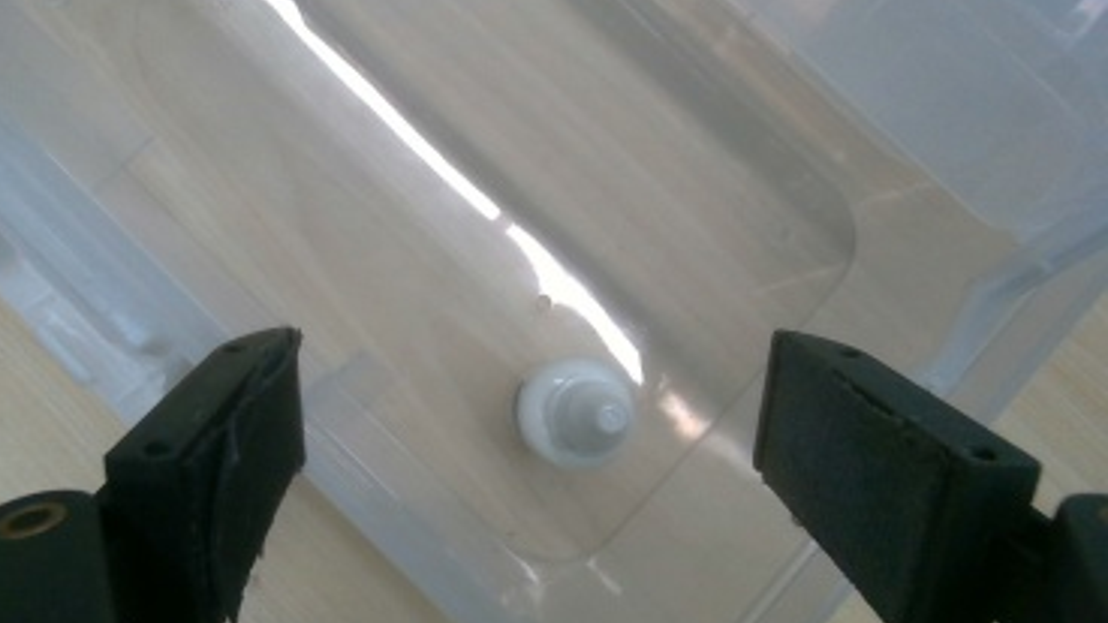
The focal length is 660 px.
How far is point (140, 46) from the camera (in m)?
0.236
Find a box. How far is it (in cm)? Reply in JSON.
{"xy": [498, 167], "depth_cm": 23.7}
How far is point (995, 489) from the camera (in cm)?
6.5
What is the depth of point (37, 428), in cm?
22.1
